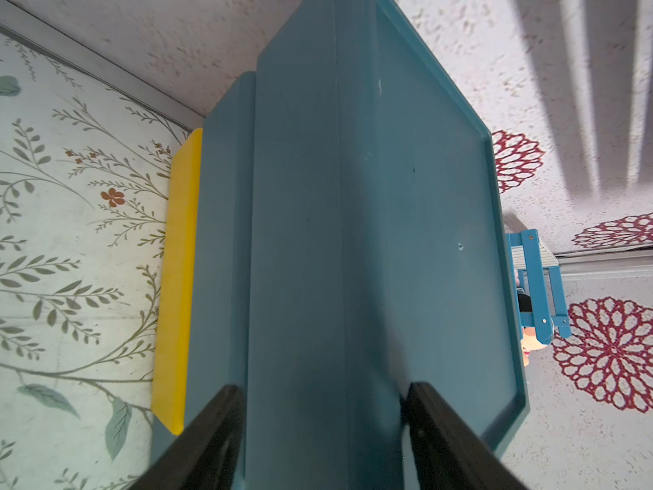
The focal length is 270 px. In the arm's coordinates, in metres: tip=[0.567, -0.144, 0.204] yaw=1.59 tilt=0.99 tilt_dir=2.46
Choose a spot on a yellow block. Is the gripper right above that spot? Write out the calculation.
Yellow block: pixel (170, 375)
Going straight down, the gripper lands at: (332, 397)
Offset right in the image ≈ -0.013 m
Offset up in the image ≈ -0.012 m (measured parallel to the ground, though from here the point appears above the landing spot)
Image right, in the arm's axes = (cos(yaw), sin(yaw)) = (cos(1.59), sin(1.59)) = (-0.019, 1.000)
Image up, in the arm's axes = (-sin(yaw), cos(yaw)) = (-1.000, -0.019)
Move = offset right * image right + offset up * image up = -0.013 * (-0.019, 1.000) + (-0.012) * (-1.000, -0.019) = (0.012, -0.013) m
Goal = tip + move = (0.567, -0.144) + (0.012, -0.013) = (0.579, -0.157) m
Length of the move = sqrt(0.012^2 + (-0.013)^2) = 0.018 m
Lined up (within 0.02 m)? 0.018 < 0.02, so yes
